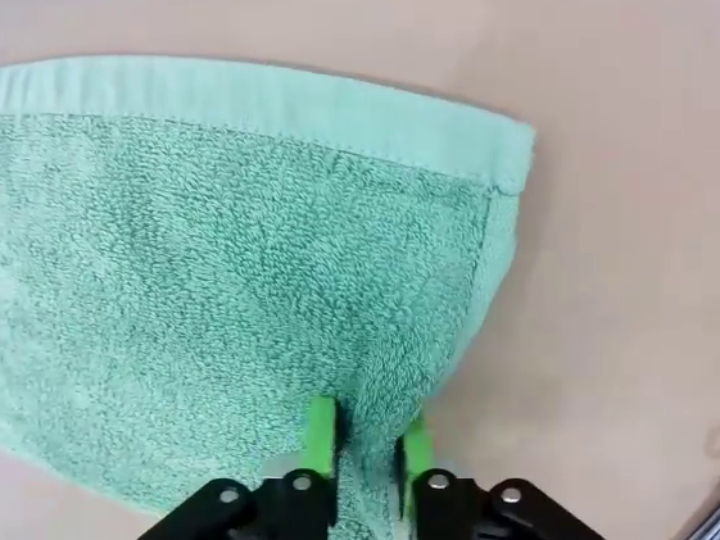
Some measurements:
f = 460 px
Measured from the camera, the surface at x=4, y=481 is 0.211 meters away.
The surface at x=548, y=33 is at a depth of 0.104 meters.
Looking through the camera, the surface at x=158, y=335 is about 0.148 meters away.
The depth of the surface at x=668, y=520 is 0.163 meters.
